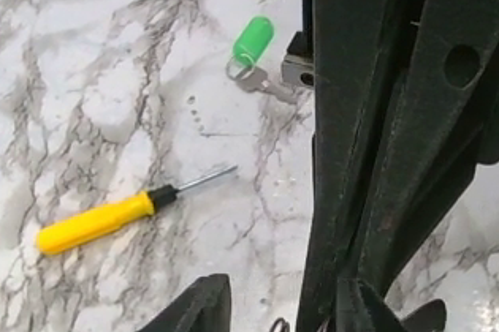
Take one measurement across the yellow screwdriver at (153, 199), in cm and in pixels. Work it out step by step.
True span ≈ 14.8 cm
Opposite edges: (38, 246), (236, 167)
Span in pixels = √((236 − 38)² + (246 − 167)²) = 213 px
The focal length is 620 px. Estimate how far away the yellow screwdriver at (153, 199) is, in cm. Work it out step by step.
Depth = focal length × true span / span in pixels = 620 × 14.8 / 213 = 43.1 cm
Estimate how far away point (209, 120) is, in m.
0.484
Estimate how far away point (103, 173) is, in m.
0.461
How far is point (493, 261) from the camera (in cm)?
43.9
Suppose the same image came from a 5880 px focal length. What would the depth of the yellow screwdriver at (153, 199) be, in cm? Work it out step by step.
Depth = focal length × true span / span in pixels = 5880 × 14.8 / 213 = 408.6 cm
